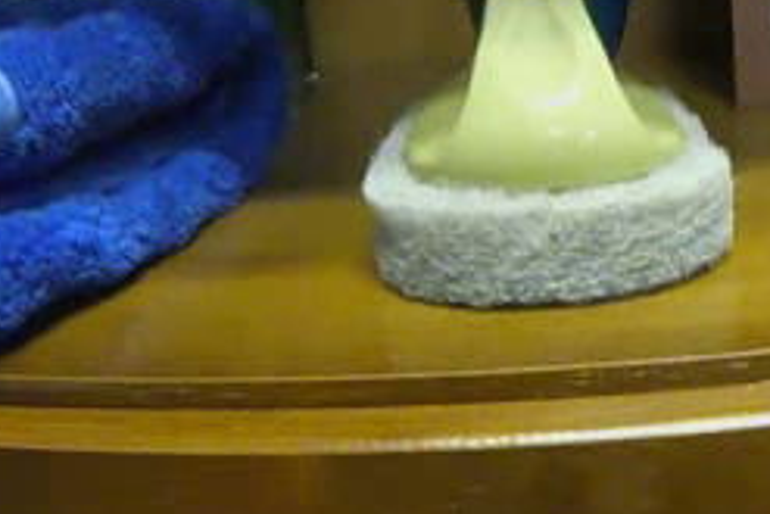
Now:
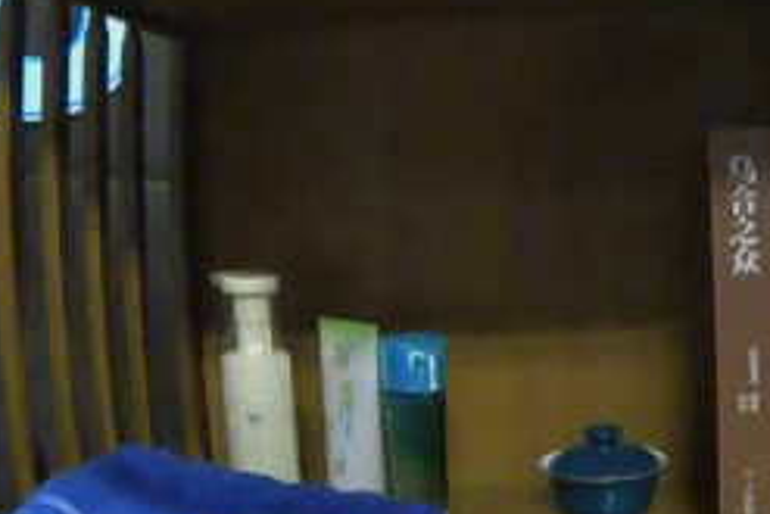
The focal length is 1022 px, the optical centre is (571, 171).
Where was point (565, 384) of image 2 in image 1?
out of view
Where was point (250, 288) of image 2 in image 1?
out of view
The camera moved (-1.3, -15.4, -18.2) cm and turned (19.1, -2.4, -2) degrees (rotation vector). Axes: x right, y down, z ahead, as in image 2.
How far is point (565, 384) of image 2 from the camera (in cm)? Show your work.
In image 1: out of view, so can't triangulate
Depth by eye ≈ 70.0 cm
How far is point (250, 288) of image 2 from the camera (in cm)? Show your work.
In image 1: out of view, so can't triangulate
Depth by eye ≈ 59.2 cm
